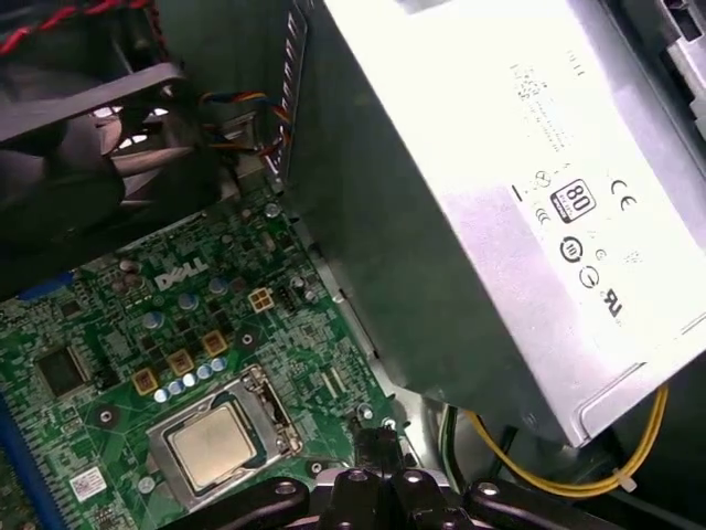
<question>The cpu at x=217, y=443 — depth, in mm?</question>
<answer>213 mm</answer>
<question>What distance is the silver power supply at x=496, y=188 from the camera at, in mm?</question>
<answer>109 mm</answer>
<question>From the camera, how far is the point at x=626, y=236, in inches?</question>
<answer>4.5 in</answer>
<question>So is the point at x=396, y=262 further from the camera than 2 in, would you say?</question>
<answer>Yes</answer>
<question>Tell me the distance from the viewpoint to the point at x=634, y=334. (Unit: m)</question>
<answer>0.110 m</answer>
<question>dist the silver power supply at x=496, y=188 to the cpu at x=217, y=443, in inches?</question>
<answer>7.1 in</answer>
